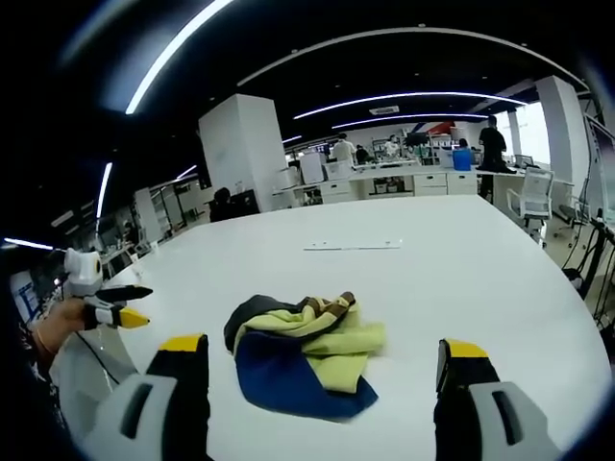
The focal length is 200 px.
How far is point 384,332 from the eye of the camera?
0.266m

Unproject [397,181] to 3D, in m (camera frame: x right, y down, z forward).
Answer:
(1.926, -1.538, 4.524)

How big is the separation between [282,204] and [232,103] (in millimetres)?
1865

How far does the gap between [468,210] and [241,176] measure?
9.472ft

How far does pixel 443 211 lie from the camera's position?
0.703 meters

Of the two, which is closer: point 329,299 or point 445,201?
point 329,299

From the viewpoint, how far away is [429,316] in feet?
0.921

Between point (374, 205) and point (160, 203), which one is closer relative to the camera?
point (374, 205)

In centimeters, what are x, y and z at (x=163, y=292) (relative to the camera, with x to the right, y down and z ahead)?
(-55.2, 17.0, 55.6)

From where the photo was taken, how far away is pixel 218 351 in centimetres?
29.7

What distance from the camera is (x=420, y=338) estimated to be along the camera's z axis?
0.247 metres

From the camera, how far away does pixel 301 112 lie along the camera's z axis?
14.256 feet

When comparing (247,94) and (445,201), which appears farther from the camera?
(247,94)

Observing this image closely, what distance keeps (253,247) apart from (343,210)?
0.484 metres

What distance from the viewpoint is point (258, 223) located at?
3.822 ft

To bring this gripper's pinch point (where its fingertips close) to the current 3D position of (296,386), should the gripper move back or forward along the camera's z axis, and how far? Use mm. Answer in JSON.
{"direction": "forward", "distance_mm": 75}

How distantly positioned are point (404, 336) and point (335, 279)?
215 millimetres

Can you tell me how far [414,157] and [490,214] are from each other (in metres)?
5.280

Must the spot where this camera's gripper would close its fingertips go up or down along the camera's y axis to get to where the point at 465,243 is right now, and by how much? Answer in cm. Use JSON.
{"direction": "up", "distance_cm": 5.9}

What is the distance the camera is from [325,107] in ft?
13.887

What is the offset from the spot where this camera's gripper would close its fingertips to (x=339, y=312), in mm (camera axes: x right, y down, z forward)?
(20, 45, 161)

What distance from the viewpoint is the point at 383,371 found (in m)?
0.217

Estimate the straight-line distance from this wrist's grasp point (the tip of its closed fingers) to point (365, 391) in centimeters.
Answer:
14.1

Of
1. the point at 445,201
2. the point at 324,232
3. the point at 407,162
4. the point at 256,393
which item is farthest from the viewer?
the point at 407,162

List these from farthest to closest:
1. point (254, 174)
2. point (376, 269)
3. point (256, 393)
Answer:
point (254, 174)
point (376, 269)
point (256, 393)

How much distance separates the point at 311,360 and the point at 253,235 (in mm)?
774

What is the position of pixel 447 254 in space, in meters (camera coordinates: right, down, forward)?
(0.317, 0.025, 0.427)
